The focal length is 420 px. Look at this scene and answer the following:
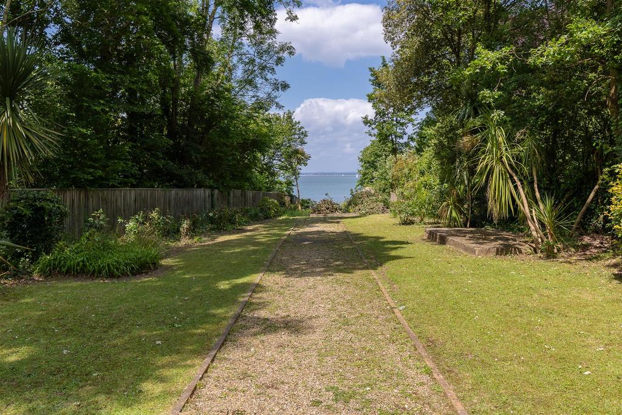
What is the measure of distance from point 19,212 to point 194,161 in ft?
43.5

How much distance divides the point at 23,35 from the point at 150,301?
5.82 m

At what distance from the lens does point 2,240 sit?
7602 mm

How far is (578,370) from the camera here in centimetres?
399

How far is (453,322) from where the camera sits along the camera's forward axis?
5500mm

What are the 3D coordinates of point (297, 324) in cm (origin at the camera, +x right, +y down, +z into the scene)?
(-18, 153, 556)

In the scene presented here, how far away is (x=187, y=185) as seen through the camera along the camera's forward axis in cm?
2005

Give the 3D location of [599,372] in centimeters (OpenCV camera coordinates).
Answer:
(266, 152, 391)

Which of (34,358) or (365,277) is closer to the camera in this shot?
(34,358)

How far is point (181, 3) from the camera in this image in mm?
19484

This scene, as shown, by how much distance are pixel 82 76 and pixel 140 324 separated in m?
10.4

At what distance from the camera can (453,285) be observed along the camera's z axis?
294 inches

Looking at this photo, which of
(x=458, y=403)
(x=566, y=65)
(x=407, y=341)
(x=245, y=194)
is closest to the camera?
(x=458, y=403)

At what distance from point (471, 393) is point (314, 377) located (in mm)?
1379

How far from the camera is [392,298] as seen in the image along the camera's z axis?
6738mm

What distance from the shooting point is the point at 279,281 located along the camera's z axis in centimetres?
816

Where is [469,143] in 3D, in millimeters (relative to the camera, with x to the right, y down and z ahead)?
(4682, -1905, 12562)

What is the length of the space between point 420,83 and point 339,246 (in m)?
11.7

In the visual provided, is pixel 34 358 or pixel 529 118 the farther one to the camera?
pixel 529 118

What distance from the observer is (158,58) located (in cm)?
1738

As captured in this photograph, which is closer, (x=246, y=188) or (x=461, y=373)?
(x=461, y=373)

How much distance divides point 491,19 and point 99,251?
611 inches

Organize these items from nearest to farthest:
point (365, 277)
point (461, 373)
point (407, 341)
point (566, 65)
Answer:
point (461, 373) → point (407, 341) → point (365, 277) → point (566, 65)
